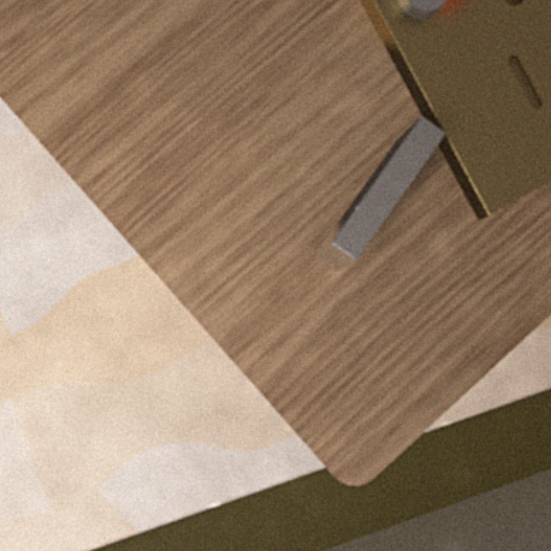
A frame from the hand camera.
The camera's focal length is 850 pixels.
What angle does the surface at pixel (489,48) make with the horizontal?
~0°
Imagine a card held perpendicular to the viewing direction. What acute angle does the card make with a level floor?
~11°
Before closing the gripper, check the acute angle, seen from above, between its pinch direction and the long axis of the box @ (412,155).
~53°
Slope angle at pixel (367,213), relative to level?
~0°
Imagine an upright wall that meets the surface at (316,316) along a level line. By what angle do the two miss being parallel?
~90°
